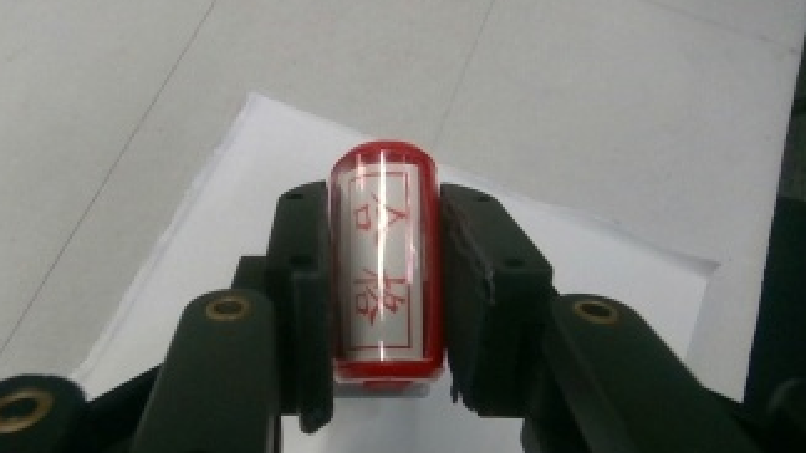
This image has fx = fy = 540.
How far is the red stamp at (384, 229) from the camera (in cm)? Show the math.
Actual span ≈ 4.7 cm
Opposite edges: (382, 142), (389, 381)
Span in pixels = √((389 − 382)² + (381 − 142)²) = 239 px
Distance from the camera = focal length × actual span ÷ span in pixels = 540 × 4.7 ÷ 239 = 10.6 cm
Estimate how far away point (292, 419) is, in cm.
14.7
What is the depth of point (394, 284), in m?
0.10
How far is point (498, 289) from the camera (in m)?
0.08
